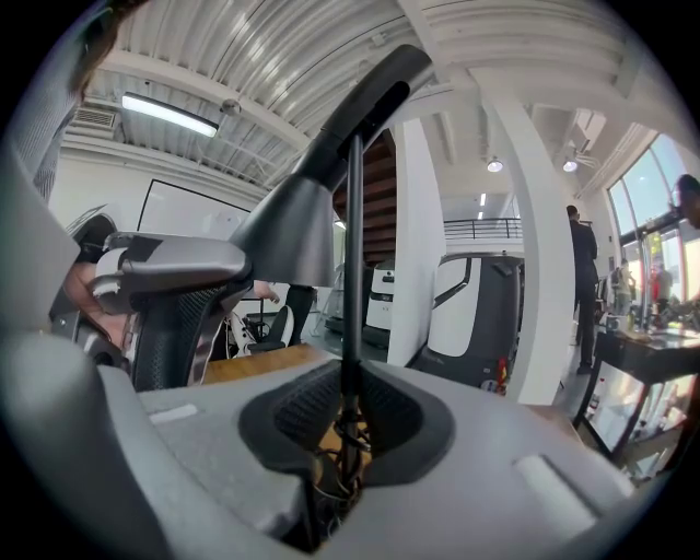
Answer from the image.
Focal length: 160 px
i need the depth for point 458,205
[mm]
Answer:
5942 mm
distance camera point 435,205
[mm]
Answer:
2515 mm
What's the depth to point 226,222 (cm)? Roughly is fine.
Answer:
129 cm
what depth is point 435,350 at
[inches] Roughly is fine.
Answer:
47 in
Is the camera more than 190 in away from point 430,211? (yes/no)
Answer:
No
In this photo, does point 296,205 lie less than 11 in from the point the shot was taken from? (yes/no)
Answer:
Yes
